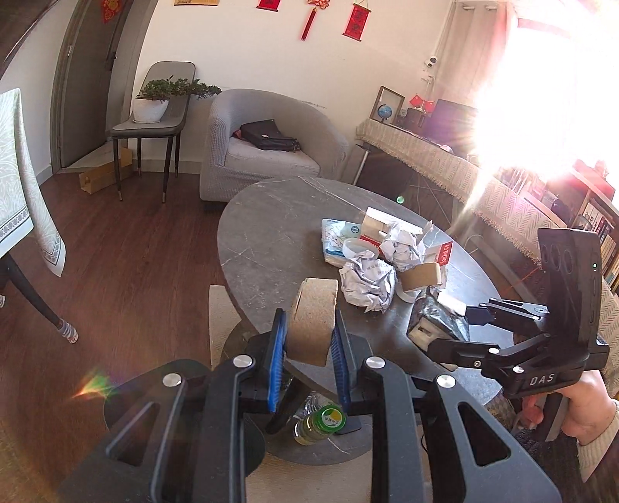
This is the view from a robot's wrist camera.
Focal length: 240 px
What's the z-distance of the light blue tissue pack @ (339, 238) from the camera, in m? -> roughly 0.27 m
How much distance separates the camera from the green cap @ (321, 424), in m? -> roughly 0.31 m
What distance separates the crumpled paper ball @ (370, 281) from the camera, in m? -> roughly 0.20 m
